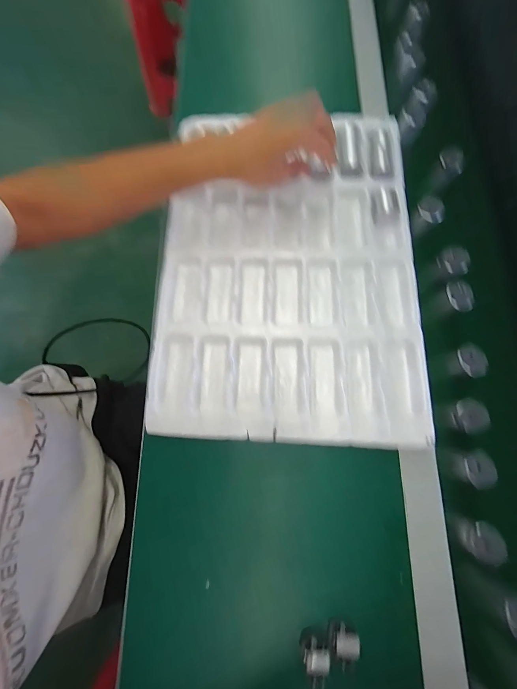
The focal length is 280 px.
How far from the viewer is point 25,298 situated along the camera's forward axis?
1.27 m

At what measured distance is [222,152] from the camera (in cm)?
30.3

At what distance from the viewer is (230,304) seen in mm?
352

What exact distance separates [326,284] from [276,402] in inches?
6.51

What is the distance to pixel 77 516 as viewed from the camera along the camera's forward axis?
31.5 centimetres

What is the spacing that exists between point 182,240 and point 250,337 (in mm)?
167

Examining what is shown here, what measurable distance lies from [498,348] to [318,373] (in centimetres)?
81.5

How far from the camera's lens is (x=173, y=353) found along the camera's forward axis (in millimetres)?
344

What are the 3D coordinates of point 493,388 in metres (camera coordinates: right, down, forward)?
(0.683, 0.129, 0.803)

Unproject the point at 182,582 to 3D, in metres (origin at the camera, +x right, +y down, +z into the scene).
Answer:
(-0.108, 0.336, 0.390)

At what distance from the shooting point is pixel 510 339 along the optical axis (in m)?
0.81

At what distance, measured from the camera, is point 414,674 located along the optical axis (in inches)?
10.40

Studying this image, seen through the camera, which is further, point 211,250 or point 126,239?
point 126,239

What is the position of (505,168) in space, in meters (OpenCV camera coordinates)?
(0.638, -0.455, 0.713)

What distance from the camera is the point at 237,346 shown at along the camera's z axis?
13.58 inches

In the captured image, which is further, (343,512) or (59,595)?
(343,512)

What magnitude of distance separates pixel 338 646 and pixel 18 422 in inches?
14.43

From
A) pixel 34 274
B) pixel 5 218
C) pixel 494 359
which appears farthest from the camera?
pixel 34 274

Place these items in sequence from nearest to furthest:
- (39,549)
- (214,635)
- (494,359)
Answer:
(39,549) → (214,635) → (494,359)

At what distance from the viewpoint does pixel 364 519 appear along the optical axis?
0.37m

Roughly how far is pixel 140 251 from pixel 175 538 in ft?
4.11

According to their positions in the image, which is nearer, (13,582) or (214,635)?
(13,582)

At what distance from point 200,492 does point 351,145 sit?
1.891ft
